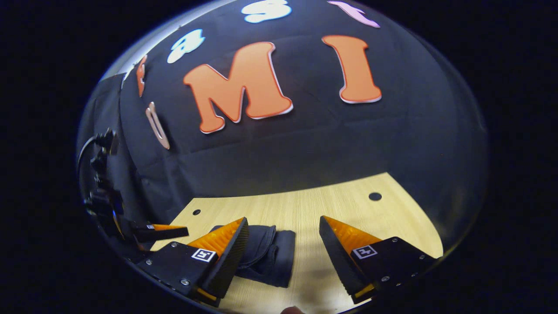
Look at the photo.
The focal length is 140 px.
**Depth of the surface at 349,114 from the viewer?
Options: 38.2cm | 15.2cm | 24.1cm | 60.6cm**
38.2cm

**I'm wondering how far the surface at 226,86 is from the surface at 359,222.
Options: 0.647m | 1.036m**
0.647m

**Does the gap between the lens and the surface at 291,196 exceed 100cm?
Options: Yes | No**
No

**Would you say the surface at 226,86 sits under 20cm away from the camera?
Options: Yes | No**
No

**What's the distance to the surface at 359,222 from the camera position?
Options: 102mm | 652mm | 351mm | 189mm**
351mm

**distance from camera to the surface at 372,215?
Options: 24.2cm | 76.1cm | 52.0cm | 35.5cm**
35.5cm

